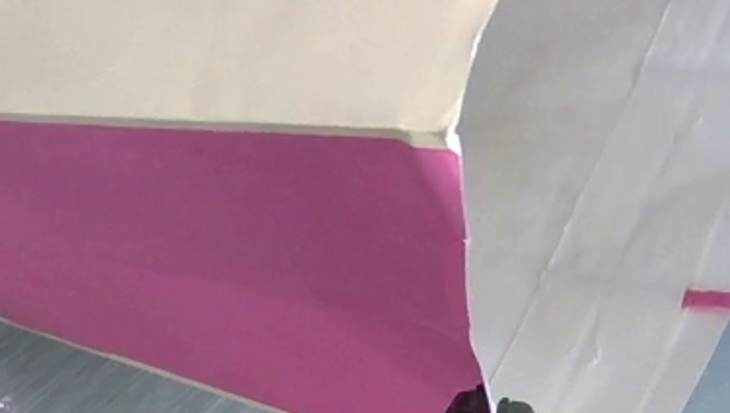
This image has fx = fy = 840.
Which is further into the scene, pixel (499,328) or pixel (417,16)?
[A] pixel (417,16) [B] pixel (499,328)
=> B
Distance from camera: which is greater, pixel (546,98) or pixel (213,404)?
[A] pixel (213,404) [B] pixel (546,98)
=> A
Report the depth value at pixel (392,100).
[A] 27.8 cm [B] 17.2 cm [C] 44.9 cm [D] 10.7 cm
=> D
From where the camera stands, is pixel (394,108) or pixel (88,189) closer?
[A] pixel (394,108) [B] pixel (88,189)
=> A
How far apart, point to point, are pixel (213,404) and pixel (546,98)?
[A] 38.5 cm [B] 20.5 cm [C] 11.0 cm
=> B
